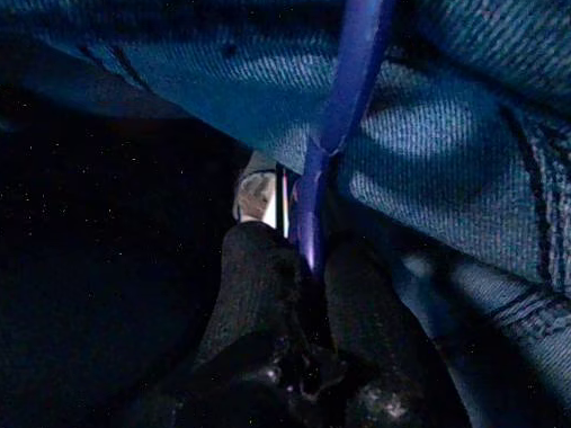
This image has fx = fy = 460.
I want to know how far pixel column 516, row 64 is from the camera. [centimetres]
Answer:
Looks like 6.4 centimetres.
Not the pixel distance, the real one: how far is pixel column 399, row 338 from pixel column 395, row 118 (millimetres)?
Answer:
approx 41 millimetres
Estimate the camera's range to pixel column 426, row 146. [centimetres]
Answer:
It's about 8.6 centimetres away.
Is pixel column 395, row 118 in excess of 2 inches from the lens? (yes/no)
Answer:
Yes.
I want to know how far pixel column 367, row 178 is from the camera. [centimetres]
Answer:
9.4 centimetres.
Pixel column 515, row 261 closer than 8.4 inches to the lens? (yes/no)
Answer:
Yes.
